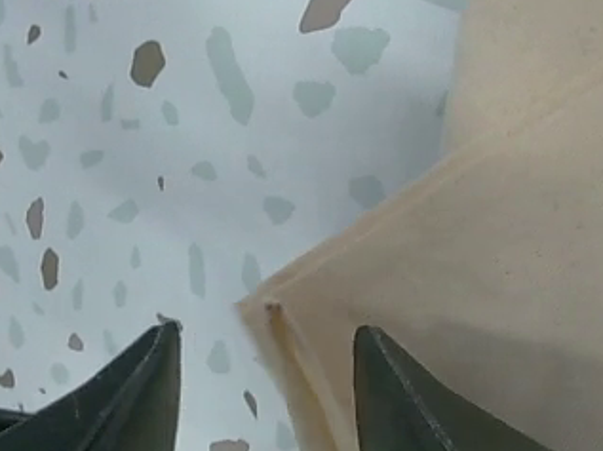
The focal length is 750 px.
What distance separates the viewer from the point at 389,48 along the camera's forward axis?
0.205 m

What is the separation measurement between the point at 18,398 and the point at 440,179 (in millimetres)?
281

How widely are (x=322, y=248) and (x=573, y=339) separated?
5.7cm

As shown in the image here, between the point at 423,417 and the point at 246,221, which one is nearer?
the point at 423,417

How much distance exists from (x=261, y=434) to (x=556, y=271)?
14.4 centimetres

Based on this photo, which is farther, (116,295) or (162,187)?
(116,295)

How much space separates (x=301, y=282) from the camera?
174mm

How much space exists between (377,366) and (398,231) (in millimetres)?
49

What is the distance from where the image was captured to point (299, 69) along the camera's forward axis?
0.223 meters

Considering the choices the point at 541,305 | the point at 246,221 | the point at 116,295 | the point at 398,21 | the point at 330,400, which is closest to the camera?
the point at 541,305

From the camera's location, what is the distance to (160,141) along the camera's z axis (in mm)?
265

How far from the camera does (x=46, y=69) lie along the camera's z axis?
298mm

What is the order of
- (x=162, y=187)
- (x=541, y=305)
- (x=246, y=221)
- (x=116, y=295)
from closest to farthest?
(x=541, y=305) → (x=246, y=221) → (x=162, y=187) → (x=116, y=295)

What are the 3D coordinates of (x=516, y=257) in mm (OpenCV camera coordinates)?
(44, 7, 155)

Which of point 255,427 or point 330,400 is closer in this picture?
point 330,400

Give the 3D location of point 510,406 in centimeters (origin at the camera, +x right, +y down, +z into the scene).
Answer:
(4.3, 3.8, 15.6)

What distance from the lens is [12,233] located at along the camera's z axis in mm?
336

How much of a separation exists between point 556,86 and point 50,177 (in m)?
0.222

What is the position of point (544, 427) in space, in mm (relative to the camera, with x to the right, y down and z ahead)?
(50, 41, 153)

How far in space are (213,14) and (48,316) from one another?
16.6 centimetres

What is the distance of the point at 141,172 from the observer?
0.900 feet

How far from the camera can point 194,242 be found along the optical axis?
0.265 meters

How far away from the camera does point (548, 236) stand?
0.152m
